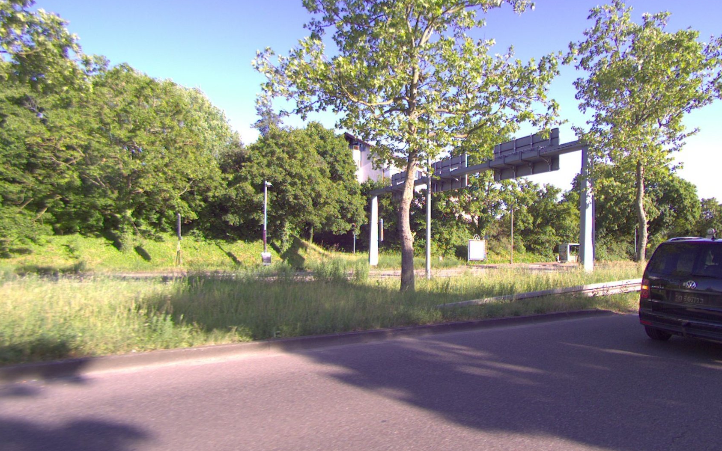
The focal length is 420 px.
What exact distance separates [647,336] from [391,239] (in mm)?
43790

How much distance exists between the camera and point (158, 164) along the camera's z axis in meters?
31.8

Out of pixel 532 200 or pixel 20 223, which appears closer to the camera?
pixel 20 223

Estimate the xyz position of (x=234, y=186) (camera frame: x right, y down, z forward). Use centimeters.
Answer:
(-902, -267, 3096)

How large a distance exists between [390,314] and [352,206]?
118 feet

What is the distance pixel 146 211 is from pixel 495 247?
35.5 meters

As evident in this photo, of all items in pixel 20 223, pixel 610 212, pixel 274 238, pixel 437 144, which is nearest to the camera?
pixel 437 144

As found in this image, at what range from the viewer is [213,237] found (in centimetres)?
3428

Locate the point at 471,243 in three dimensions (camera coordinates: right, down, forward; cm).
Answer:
(1163, 186, 4388)

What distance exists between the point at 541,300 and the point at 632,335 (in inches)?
101

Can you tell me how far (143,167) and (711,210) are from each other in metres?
82.4

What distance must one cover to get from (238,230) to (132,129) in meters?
11.4

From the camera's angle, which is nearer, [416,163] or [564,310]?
[564,310]

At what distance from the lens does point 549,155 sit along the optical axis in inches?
816

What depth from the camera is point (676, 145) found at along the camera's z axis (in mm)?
16879

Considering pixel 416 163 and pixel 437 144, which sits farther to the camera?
pixel 416 163

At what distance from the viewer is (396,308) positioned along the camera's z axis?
701 centimetres

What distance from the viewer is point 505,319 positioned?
750 centimetres

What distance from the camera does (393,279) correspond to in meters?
12.4

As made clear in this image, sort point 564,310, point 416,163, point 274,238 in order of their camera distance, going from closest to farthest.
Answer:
point 564,310 < point 416,163 < point 274,238

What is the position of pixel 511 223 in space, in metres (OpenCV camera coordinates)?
(18.67, -0.28, 51.45)

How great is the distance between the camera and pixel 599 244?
5668 cm

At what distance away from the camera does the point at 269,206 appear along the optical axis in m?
32.6
